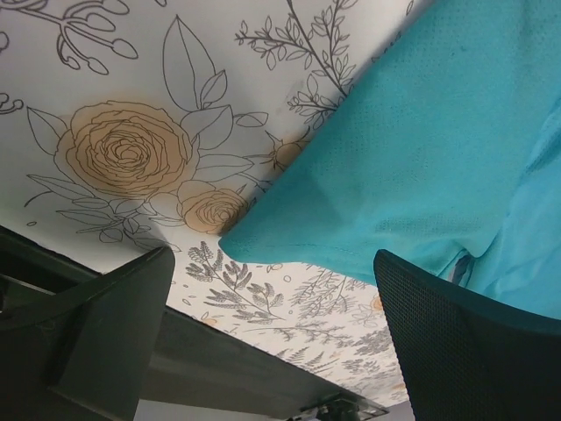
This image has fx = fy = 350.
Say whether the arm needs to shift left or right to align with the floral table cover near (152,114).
My answer: left.
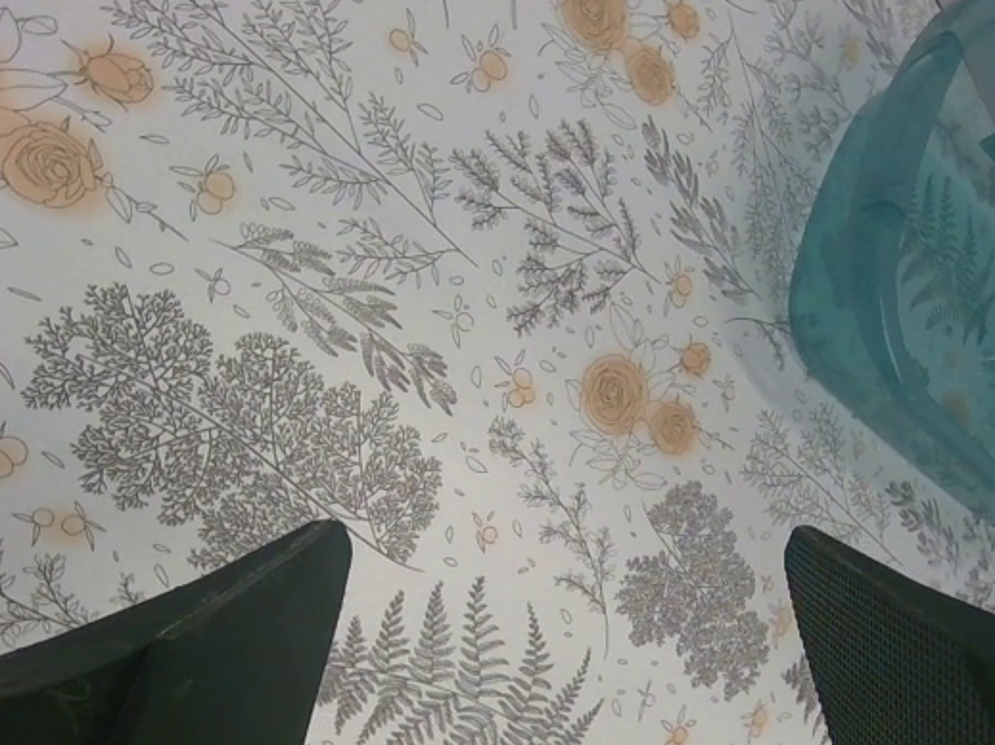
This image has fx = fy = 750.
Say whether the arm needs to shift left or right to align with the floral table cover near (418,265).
My answer: left.
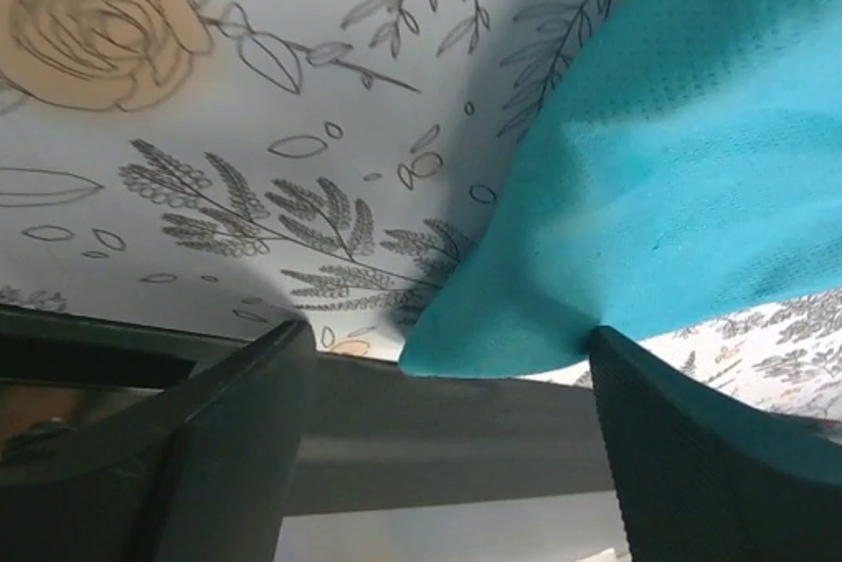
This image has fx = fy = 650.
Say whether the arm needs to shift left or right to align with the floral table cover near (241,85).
My answer: left.
